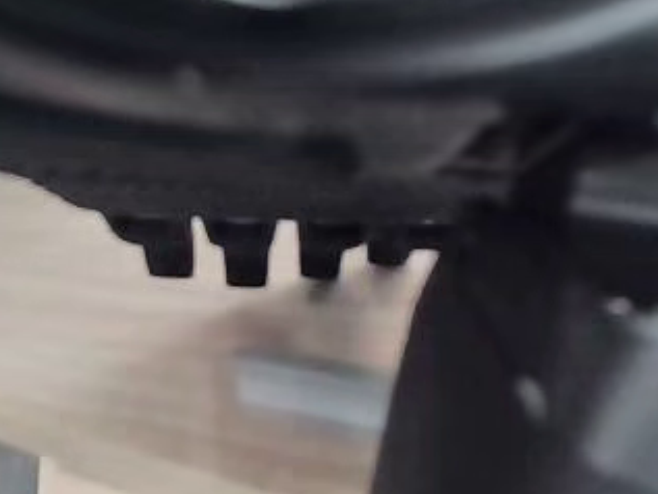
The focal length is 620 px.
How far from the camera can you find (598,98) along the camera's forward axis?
0.050m

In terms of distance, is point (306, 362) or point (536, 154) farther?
point (306, 362)

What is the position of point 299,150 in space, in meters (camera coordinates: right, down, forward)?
(-0.003, -0.008, 0.054)

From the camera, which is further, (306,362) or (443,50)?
(306,362)

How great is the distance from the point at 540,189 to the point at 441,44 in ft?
0.055

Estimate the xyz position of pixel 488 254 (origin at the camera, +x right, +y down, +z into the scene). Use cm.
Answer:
(1.4, 0.1, 5.7)

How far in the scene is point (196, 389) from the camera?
11.4 cm

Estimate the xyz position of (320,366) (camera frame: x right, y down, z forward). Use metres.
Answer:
(-0.001, 0.021, 0.107)

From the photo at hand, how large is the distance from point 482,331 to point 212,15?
3.3 centimetres

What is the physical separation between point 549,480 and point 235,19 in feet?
0.135

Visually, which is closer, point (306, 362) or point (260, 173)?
point (260, 173)

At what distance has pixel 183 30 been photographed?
4.5 cm

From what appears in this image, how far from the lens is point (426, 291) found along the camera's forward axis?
6.5 centimetres

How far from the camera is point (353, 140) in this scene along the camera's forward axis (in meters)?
0.053

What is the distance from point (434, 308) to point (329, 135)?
21mm

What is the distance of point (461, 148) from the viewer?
54mm

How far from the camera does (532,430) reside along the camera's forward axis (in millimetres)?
49

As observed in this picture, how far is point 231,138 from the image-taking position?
2.04 inches

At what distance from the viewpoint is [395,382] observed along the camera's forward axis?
0.215 feet

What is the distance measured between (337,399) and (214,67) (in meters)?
0.067
